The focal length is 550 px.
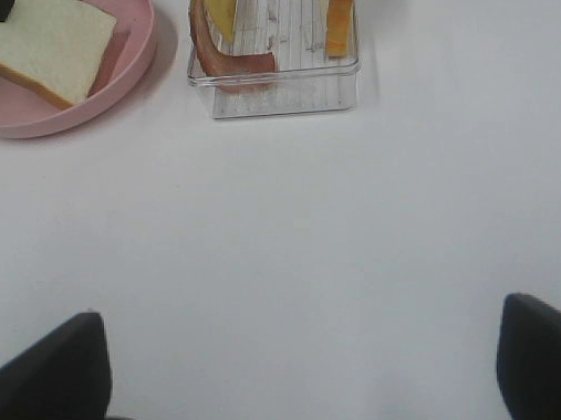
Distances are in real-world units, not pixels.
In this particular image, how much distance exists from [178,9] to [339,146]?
245mm

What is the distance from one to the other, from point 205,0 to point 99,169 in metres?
0.163

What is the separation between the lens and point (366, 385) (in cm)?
32.4

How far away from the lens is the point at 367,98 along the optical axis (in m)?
0.450

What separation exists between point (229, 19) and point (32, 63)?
0.571 ft

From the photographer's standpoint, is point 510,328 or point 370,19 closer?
point 510,328

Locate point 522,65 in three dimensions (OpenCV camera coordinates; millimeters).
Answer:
(197, -117, 446)

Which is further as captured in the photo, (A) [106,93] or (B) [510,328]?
(A) [106,93]

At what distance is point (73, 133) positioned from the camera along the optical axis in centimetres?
47.5

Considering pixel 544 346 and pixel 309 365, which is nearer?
pixel 544 346

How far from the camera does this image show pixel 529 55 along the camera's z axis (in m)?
0.451

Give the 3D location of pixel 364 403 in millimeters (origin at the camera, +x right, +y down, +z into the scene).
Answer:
(48, 111, 319)

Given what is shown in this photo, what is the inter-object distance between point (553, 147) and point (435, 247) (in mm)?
121

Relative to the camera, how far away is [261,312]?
1.177ft

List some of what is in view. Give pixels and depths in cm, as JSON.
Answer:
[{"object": "slice", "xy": [33, 31], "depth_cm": 45.9}]

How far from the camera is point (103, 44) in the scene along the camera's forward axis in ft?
1.621

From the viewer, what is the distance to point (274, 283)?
1.210ft

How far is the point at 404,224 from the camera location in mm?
379
